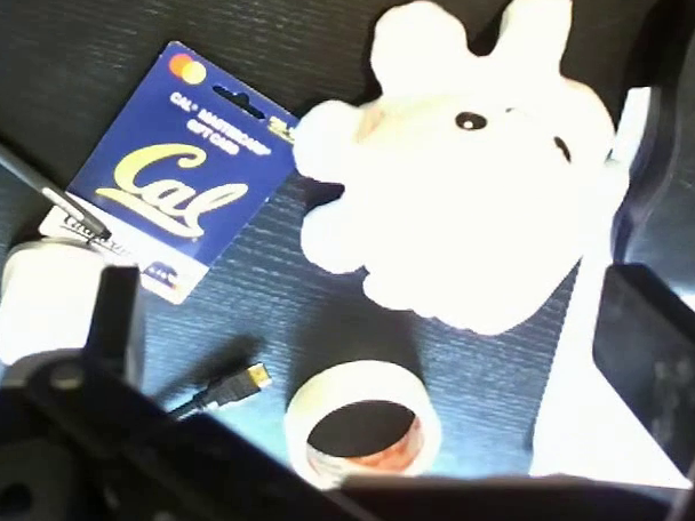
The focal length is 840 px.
Prompt: depth from camera for the blue Cal card at x=184, y=168
A rough figure will do.
Response: The depth is 429 millimeters.

Prompt: Which of these two is further from the camera: the spot at pixel x=680, y=352, the spot at pixel x=112, y=179?
Response: The more distant is the spot at pixel x=112, y=179.

Prompt: What's the camera's distance to the spot at pixel x=397, y=157? A rough figure will do.
Response: Roughly 383 millimeters from the viewpoint.

Prompt: Which has the lower depth value, the spot at pixel x=562, y=71 or the spot at pixel x=312, y=433?
Response: Closer: the spot at pixel x=562, y=71

Prompt: How far does the spot at pixel x=210, y=130 lie from the point of view of this shot? A rough figure will do.
Response: It's 420 millimeters away.

Prompt: If I drew a straight line from the blue Cal card at x=184, y=168 to the spot at pixel x=112, y=179, how long would it be? A rough figure will do.
Response: roughly 38 millimeters

